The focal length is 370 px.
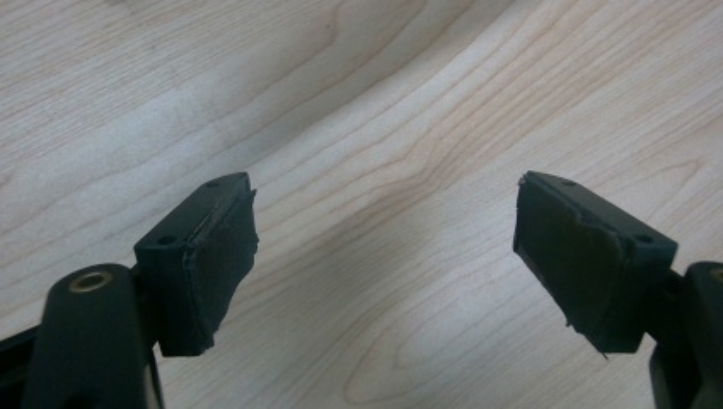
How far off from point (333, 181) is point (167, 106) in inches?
2.66

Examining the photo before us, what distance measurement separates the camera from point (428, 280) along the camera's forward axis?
139 millimetres

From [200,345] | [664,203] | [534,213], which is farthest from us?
[664,203]

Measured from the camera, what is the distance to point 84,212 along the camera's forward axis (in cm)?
13.0

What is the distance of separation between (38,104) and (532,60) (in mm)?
191

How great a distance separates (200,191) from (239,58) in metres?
0.073

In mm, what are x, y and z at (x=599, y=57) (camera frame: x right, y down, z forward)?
(102, -64, 158)

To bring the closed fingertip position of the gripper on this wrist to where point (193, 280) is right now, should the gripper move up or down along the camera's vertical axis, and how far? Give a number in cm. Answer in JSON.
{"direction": "down", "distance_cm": 1.9}

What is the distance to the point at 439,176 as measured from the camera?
0.474ft

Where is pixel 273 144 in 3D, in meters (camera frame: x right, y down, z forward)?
(-0.033, -0.023, 0.140)

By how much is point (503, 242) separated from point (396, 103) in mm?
69

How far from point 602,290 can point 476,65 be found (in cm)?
10.8

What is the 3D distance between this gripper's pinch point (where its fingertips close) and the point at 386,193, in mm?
34

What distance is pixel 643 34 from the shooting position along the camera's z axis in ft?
0.529

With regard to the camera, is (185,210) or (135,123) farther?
(135,123)

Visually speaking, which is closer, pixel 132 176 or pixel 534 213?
pixel 534 213

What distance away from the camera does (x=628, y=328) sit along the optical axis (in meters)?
0.073

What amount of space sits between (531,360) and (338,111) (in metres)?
0.120

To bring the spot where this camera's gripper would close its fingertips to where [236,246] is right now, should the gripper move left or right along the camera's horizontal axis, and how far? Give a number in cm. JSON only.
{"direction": "left", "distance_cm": 3.5}

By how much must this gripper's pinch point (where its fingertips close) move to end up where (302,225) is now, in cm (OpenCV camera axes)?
(-2.7, 1.2, 3.0)

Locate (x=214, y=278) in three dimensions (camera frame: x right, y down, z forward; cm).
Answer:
(-3.1, 1.5, 7.7)

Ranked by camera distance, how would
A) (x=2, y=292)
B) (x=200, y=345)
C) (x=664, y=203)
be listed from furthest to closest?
(x=664, y=203), (x=2, y=292), (x=200, y=345)

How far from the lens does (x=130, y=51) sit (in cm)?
13.8

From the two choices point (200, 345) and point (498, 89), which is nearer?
point (200, 345)

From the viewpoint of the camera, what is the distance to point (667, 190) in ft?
0.504

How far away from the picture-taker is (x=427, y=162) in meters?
0.145

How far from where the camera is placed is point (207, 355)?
129 mm
